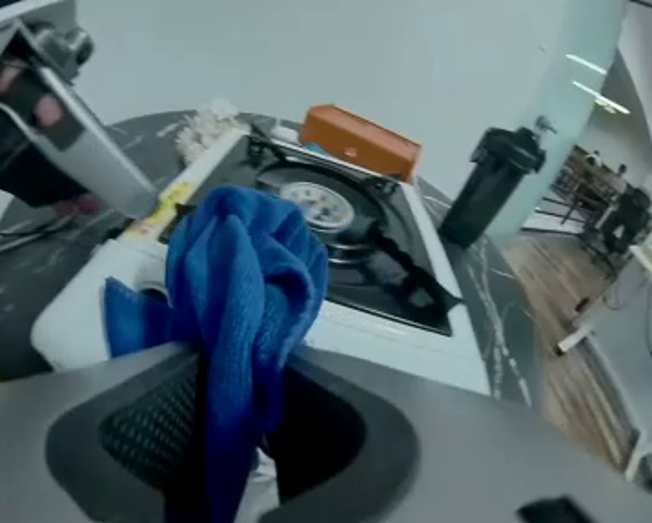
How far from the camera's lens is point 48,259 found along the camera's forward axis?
0.577 ft

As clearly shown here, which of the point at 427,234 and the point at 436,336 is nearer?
the point at 436,336

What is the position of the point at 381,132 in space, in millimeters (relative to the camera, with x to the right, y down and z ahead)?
(139, -289, 606)

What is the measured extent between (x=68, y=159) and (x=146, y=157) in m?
0.30

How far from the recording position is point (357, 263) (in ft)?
0.72

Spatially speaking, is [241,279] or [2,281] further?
[2,281]

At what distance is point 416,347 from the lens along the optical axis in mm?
182

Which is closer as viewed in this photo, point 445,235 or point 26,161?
point 26,161

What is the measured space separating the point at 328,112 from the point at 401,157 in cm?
20.3

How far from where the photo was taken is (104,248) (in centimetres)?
13.2

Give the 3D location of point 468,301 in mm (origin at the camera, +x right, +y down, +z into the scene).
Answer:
(198, 58, 389)

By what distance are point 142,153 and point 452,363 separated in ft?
1.51

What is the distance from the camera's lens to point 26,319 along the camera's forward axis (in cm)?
13.9

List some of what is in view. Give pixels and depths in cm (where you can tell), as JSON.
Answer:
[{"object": "cloth", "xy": [241, 279], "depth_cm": 9.5}, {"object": "stove", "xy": [368, 232]}, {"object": "dark bottle", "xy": [487, 188], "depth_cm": 43.1}]

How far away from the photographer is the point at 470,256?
1.595 feet

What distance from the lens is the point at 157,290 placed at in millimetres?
132

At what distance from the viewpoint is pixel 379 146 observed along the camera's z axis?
52.5cm

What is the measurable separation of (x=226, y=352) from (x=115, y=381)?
35 millimetres
